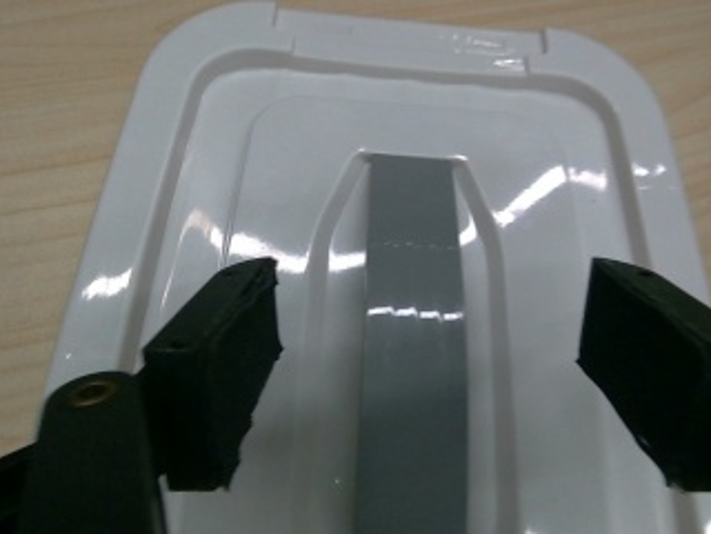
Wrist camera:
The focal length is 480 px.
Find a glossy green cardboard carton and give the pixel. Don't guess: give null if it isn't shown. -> null
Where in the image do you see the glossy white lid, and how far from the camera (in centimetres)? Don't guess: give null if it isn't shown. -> [196, 176], 15.0 centimetres
